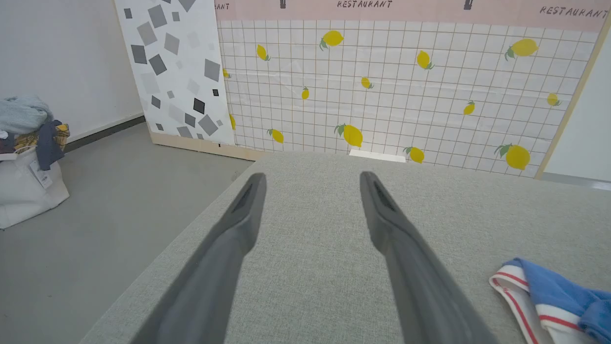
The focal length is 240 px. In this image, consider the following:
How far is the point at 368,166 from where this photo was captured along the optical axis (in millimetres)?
450

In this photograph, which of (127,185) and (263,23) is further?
(127,185)

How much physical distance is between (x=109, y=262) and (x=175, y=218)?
0.749 feet

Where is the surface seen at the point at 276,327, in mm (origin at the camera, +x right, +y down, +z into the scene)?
(-25, 135, 210)

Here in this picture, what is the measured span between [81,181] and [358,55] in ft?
4.486

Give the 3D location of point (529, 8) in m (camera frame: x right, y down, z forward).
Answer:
(0.647, -0.470, 0.636)

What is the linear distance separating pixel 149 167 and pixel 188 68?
53.8cm

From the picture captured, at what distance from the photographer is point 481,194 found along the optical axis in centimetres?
36.3

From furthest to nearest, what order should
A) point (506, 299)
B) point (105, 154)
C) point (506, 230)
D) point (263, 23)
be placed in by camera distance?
1. point (105, 154)
2. point (263, 23)
3. point (506, 230)
4. point (506, 299)

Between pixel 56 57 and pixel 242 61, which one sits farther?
pixel 56 57

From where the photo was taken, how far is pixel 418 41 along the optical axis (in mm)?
757

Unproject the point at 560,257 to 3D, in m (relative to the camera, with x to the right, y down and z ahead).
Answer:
(0.281, 0.095, 0.253)

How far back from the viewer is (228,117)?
1125mm

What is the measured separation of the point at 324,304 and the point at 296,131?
34.90 inches

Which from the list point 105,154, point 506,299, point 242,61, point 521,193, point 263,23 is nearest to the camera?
point 506,299

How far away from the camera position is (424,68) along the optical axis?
0.792 meters

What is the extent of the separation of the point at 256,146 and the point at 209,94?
322 millimetres

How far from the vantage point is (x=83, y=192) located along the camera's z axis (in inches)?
40.23

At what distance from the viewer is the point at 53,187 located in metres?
0.922

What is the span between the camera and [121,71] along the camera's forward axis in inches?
57.82

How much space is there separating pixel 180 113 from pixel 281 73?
60.9 cm

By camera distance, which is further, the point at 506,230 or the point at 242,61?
the point at 242,61

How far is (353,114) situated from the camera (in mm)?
941
